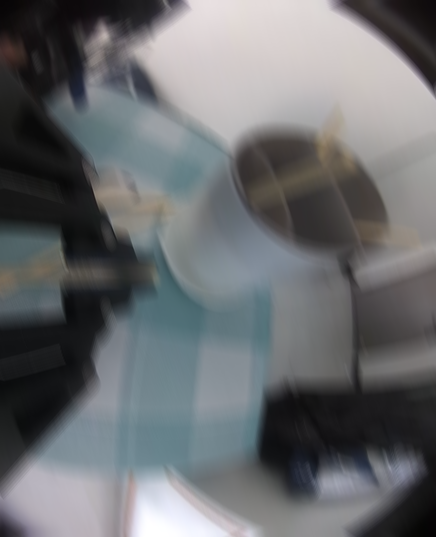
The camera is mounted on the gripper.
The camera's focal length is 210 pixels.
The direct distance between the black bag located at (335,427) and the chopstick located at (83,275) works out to 0.389 m.
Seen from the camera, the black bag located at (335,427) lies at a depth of 0.214 m.
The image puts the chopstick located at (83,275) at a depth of 0.102 m.
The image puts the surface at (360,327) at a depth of 1.769 m.
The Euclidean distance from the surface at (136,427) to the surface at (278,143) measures 0.248 m.
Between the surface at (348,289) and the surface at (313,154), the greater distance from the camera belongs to the surface at (348,289).
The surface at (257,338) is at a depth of 0.227 m.
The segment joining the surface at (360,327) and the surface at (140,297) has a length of 2.488 m.
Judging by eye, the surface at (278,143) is 0.131 m from the camera.
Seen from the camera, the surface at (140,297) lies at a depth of 0.159 m.
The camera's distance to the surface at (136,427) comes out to 0.123 m.
